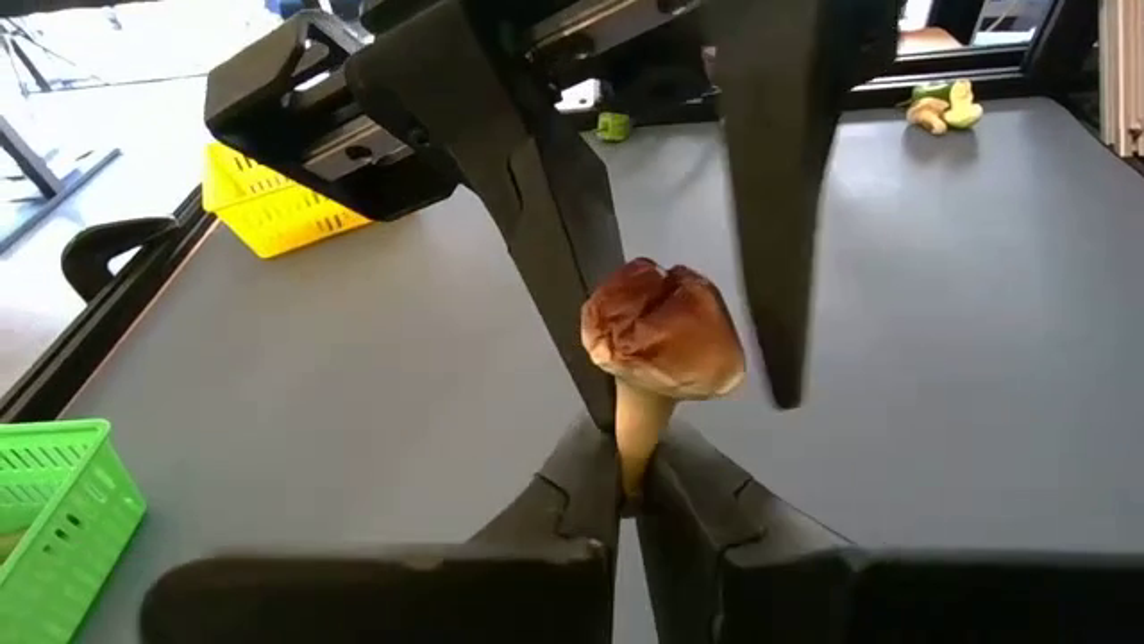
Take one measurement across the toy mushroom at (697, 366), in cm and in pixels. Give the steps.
Physical size ≈ 2.0 cm
Endpoints: (615, 389), (744, 354)
Size in pixels = √((744 - 615)² + (389 - 354)²) = 134 px
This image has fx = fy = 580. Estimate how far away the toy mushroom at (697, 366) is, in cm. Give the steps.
Depth = focal length × physical size / size in pixels = 580 × 2.0 / 134 = 8.7 cm
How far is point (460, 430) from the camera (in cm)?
30.9
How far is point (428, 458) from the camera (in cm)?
29.9
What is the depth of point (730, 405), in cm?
30.3
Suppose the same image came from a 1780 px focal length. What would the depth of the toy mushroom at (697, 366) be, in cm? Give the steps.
Depth = focal length × physical size / size in pixels = 1780 × 2.0 / 134 = 26.6 cm
